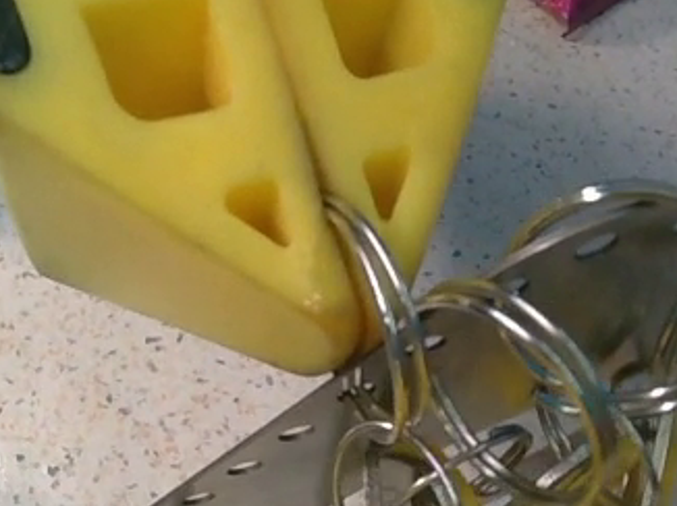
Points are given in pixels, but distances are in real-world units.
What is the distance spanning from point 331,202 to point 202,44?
0.018m

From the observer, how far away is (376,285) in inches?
2.85

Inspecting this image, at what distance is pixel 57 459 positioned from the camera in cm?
28.0

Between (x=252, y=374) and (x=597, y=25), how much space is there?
9.94 inches

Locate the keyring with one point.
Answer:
[545, 345]

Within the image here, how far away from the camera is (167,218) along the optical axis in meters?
0.067

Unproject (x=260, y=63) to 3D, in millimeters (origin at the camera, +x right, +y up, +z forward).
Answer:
(-7, 16, 71)

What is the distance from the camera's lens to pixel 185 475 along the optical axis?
27.7cm

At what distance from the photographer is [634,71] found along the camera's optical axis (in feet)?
1.284

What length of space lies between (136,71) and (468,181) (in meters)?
0.290

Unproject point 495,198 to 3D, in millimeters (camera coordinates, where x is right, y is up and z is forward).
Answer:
(67, 23, 347)

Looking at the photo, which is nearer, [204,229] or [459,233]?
[204,229]

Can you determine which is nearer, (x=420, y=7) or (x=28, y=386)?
(x=420, y=7)

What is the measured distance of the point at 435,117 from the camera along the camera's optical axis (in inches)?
3.04

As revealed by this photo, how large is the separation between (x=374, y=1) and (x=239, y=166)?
0.93 inches

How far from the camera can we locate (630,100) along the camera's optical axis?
0.381 meters

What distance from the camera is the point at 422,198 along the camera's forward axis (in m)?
0.077
